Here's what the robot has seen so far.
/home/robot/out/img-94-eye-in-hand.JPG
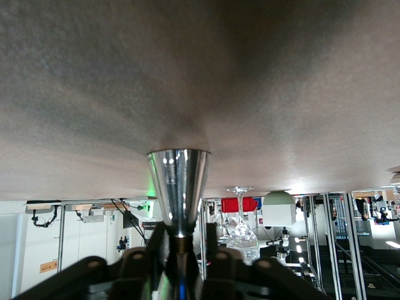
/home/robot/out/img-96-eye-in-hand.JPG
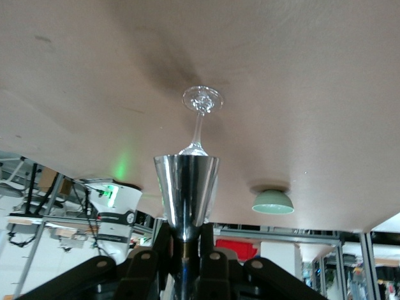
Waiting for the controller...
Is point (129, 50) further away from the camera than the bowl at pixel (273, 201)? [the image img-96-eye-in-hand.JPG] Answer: No
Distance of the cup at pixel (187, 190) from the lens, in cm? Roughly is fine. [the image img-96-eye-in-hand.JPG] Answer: About 13 cm from the camera.
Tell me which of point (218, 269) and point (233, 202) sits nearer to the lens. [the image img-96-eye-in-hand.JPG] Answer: That's point (218, 269).
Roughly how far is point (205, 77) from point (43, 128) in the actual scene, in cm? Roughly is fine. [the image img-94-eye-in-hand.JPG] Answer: The distance is about 7 cm.
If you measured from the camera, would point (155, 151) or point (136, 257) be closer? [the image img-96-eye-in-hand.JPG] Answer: Point (136, 257) is closer.
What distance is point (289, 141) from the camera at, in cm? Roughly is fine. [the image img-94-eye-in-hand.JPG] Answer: About 13 cm from the camera.
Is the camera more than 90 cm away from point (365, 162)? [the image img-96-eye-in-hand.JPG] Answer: No
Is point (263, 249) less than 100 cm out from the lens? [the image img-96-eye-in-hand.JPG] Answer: No
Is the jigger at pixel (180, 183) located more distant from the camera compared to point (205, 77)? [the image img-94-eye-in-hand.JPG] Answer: Yes
